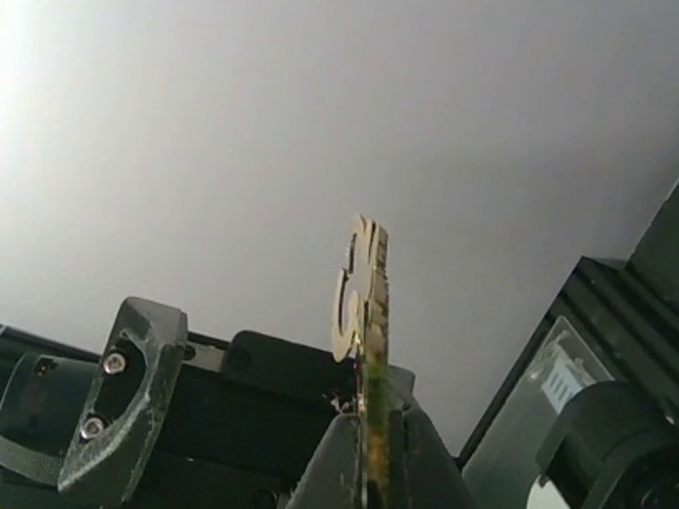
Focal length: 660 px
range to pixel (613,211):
66.1 cm.
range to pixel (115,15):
53.5 cm.
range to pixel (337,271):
65.7 cm.
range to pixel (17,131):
56.8 cm.
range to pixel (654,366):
53.5 cm.
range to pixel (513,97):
60.2 cm.
